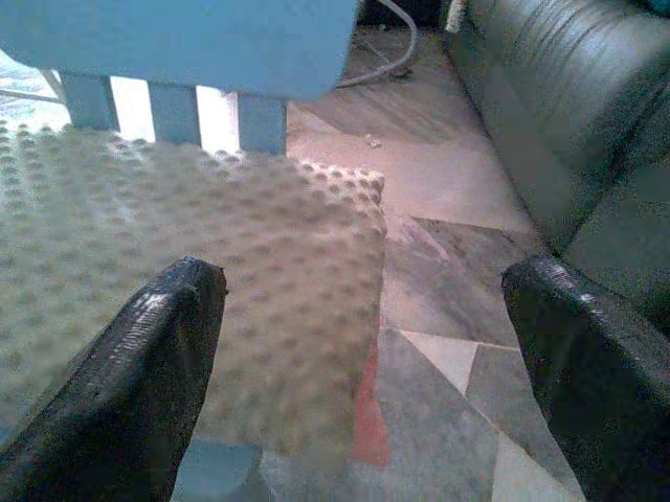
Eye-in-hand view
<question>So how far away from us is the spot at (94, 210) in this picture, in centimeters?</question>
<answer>31.4 cm</answer>
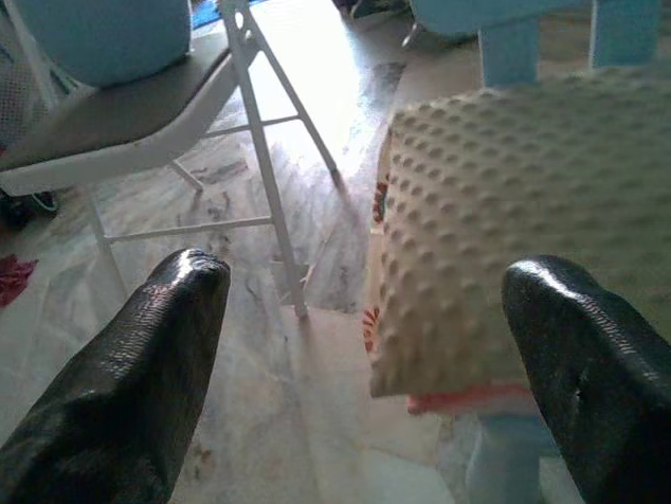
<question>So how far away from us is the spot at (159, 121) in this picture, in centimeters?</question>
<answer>55.7 cm</answer>
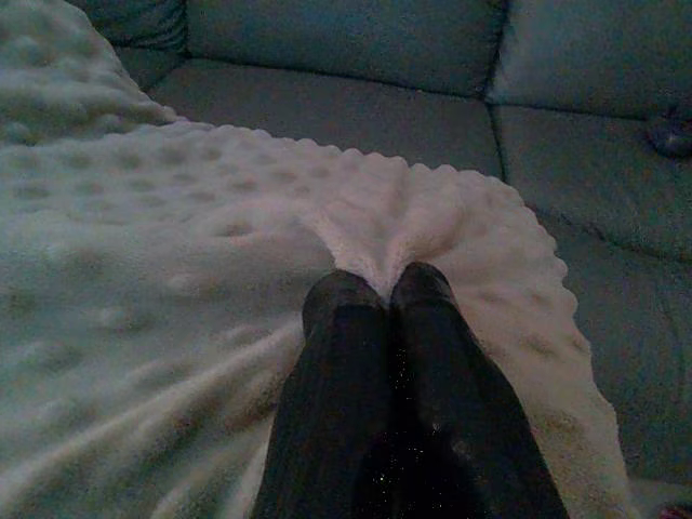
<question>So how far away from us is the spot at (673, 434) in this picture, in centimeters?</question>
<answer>38.0 cm</answer>
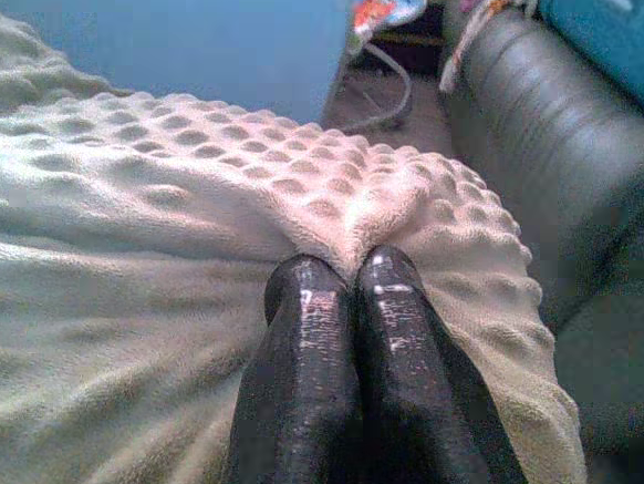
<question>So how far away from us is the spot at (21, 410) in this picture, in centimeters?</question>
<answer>7.4 cm</answer>
